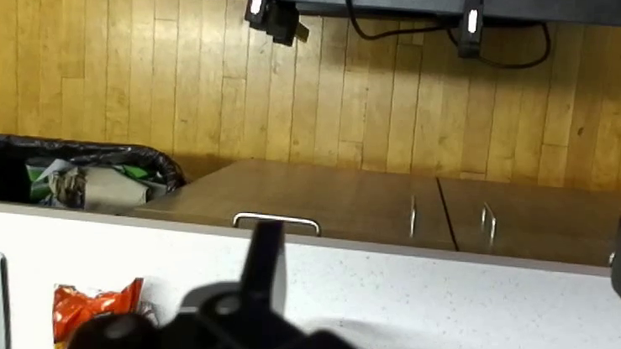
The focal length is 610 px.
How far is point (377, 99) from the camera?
4.667 feet

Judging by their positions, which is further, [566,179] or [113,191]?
[566,179]

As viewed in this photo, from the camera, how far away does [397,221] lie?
0.87 metres

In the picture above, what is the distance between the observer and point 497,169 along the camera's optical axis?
55.19 inches

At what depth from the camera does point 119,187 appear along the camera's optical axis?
109.5 centimetres

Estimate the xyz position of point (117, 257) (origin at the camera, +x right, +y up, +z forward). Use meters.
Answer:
(-0.198, -0.086, 0.640)

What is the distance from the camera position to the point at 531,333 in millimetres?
582

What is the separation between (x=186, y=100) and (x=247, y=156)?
0.664ft

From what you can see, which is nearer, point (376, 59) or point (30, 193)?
point (30, 193)

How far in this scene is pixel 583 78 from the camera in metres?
1.34

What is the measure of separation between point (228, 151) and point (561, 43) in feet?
2.66

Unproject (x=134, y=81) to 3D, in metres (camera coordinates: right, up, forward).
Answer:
(-0.429, 0.227, 1.519)

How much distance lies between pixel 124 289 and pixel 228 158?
897mm

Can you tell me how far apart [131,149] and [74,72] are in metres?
0.62

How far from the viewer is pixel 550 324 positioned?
1.895 feet

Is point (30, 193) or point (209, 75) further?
point (209, 75)

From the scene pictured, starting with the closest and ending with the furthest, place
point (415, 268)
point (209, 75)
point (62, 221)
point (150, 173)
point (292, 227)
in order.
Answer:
point (415, 268) < point (62, 221) < point (292, 227) < point (150, 173) < point (209, 75)

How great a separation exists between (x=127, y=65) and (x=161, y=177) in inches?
21.51

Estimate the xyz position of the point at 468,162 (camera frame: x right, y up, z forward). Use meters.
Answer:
(0.367, 0.028, 1.410)

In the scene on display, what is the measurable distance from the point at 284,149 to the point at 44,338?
0.87 m

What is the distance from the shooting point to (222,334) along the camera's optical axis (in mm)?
107

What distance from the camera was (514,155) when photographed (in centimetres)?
139.1

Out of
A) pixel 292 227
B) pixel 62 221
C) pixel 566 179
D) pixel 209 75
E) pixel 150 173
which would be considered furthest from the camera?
pixel 209 75
